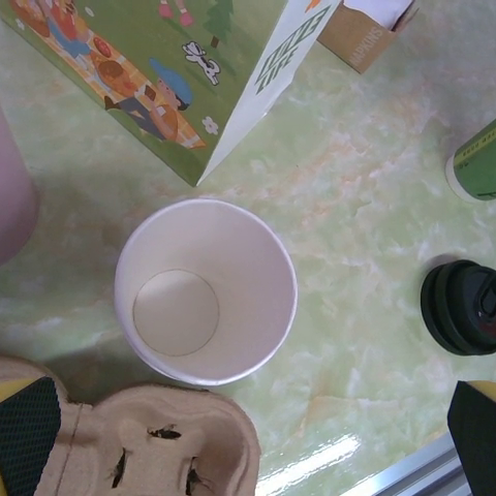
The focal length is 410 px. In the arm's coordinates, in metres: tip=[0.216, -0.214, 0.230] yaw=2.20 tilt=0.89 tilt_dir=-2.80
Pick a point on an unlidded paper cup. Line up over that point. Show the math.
Unlidded paper cup: pixel (205, 278)
Where the gripper would land: (184, 379)
Offset right in the image: about 0.028 m
Offset up in the image: about 0.071 m
Image right, in the arm's axes = (cos(yaw), sin(yaw)) = (cos(2.20), sin(2.20)) = (-0.589, 0.808)
Image up, in the arm's axes = (-sin(yaw), cos(yaw)) = (-0.808, -0.589)
Move = offset right * image right + offset up * image up = 0.028 * (-0.589, 0.808) + 0.071 * (-0.808, -0.589) = (-0.074, -0.019) m
Target = tip + move = (0.216, -0.214) + (-0.074, -0.019) = (0.142, -0.233) m
Distance to move = sqrt((-0.074)^2 + (-0.019)^2) = 0.076 m
Lined up to begin with (within 0.02 m)? 0.076 >= 0.02, so no
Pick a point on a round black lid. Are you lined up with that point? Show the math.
Round black lid: pixel (467, 299)
Where the gripper would land: (184, 379)
Offset right in the image: about 0.262 m
Offset up in the image: about 0.071 m
Image right, in the arm's axes = (cos(yaw), sin(yaw)) = (cos(2.20), sin(2.20)) = (-0.589, 0.808)
Image up, in the arm's axes = (-sin(yaw), cos(yaw)) = (-0.808, -0.589)
Move = offset right * image right + offset up * image up = 0.262 * (-0.589, 0.808) + 0.071 * (-0.808, -0.589) = (-0.212, 0.170) m
Target = tip + move = (0.216, -0.214) + (-0.212, 0.170) = (0.004, -0.044) m
Distance to move = sqrt((-0.212)^2 + 0.170^2) = 0.272 m
Lined up (within 0.02 m)? 0.272 >= 0.02, so no
